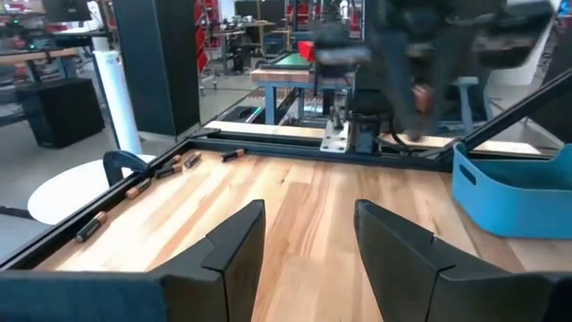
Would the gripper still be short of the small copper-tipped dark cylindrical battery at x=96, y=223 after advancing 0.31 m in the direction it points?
no
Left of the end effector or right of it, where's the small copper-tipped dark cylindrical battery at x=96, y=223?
left
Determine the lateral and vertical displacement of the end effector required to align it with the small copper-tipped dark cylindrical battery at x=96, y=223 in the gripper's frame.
0.265 m left and 0.149 m down
